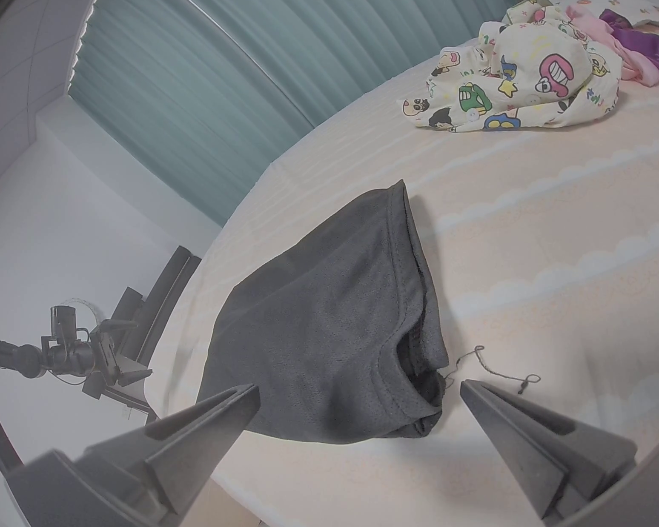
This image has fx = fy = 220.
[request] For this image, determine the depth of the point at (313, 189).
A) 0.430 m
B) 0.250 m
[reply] A)
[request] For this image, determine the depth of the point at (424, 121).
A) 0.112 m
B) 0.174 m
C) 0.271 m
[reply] C)
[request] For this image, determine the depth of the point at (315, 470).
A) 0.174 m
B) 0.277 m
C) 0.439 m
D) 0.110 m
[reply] D)
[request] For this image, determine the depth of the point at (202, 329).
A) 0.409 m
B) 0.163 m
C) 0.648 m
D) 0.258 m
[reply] A)
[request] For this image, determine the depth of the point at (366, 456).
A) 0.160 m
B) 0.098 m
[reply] B)
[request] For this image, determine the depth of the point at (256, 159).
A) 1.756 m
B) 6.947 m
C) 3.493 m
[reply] A)
